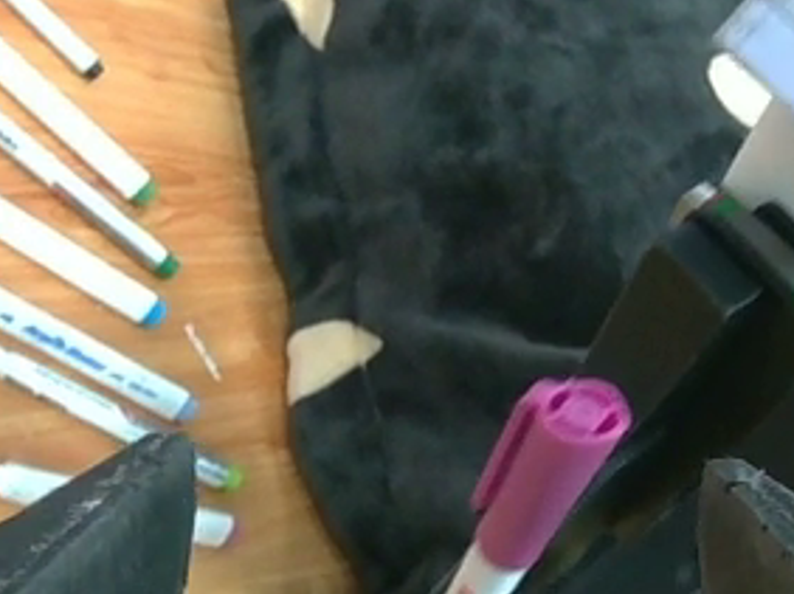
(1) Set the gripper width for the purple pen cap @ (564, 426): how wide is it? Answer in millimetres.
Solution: 14 mm.
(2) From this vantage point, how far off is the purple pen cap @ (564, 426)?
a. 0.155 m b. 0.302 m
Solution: a
